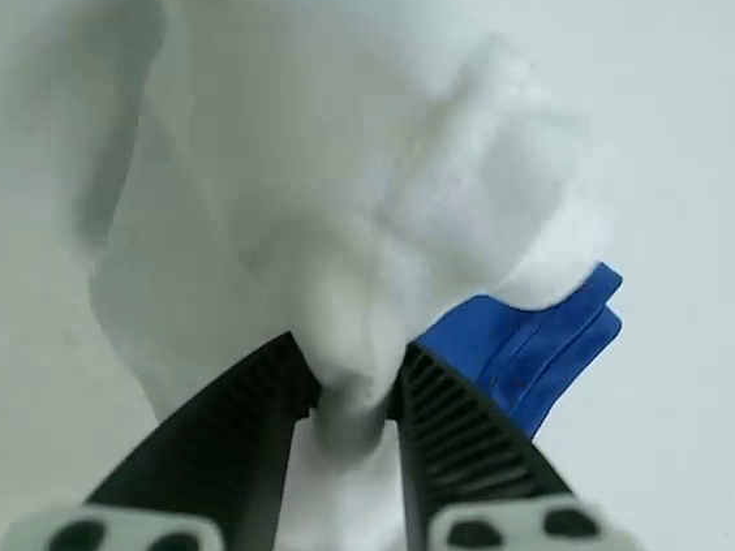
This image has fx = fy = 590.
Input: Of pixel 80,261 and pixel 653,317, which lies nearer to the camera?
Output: pixel 80,261
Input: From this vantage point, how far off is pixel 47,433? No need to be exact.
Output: 23 cm
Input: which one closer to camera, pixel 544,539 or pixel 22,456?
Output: pixel 544,539
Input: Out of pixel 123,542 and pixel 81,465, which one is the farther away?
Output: pixel 81,465
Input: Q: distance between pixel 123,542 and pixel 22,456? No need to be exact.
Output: 19 cm
